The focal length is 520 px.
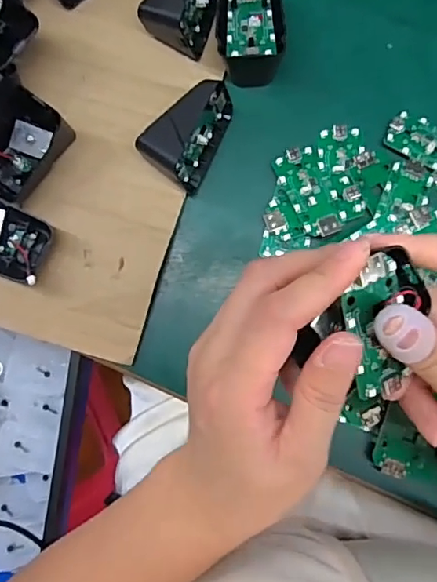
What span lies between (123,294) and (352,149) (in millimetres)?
183

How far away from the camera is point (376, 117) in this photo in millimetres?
346

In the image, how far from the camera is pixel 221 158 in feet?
1.158

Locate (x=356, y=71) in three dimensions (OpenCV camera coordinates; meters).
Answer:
(0.096, -0.153, 0.349)

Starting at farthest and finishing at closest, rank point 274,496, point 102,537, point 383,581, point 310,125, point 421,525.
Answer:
point 310,125 → point 421,525 → point 102,537 → point 383,581 → point 274,496

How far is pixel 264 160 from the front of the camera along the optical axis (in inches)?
13.77

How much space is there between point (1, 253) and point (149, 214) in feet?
0.322

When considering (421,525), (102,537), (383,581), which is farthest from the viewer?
(421,525)

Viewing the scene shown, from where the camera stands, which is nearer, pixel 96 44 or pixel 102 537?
pixel 102 537

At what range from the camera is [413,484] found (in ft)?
1.102

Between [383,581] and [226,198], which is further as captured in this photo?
[226,198]

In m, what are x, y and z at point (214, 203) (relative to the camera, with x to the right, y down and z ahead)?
(-0.003, -0.061, 0.355)

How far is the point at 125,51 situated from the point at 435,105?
0.221m

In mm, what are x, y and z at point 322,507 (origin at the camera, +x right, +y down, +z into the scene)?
(63, 131, 328)

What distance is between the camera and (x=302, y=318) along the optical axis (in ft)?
0.650

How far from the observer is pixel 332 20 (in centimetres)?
35.0

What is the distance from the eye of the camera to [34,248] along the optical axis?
34.8 centimetres

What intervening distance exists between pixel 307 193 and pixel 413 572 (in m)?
0.216

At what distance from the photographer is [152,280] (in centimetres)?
34.5

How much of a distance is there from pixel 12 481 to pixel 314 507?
0.414 metres

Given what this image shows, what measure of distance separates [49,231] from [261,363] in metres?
0.211

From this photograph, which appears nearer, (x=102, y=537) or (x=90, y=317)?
(x=102, y=537)

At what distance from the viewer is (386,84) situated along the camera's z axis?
348 millimetres
